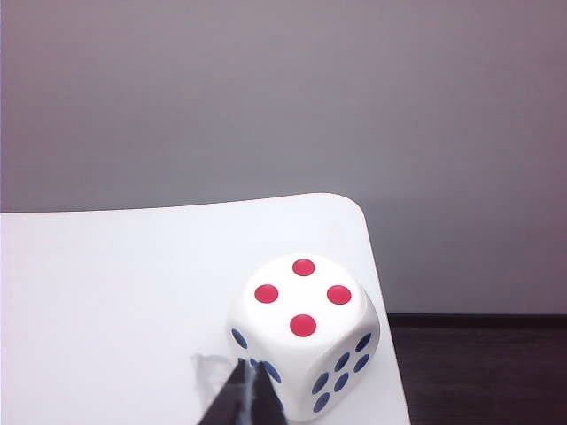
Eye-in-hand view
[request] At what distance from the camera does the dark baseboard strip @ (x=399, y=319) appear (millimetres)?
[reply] 1101 millimetres.
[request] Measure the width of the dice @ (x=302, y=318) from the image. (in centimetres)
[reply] 8.0 centimetres.
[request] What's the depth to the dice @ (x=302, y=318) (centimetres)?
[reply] 24.8 centimetres.
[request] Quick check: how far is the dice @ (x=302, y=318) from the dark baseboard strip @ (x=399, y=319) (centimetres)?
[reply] 93.0 centimetres.
